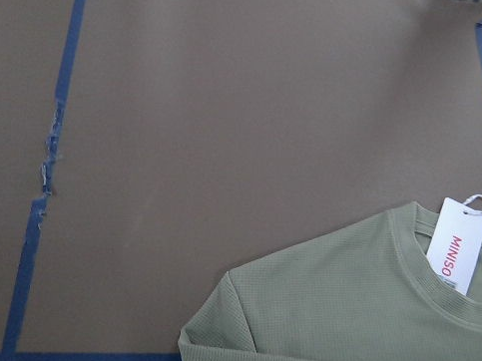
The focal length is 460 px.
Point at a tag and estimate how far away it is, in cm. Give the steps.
Position in the image: (458, 235)
Endpoints: (432, 238), (478, 253)
Size in the image = √((478 - 432)² + (253 - 238)²) = 48 px
Real size ≈ 4.0 cm
Depth = focal length · real size / size in the image = 460 · 4.0 / 48 = 38.3 cm
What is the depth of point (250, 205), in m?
0.369
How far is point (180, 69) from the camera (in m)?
0.408
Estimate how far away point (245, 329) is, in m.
0.330
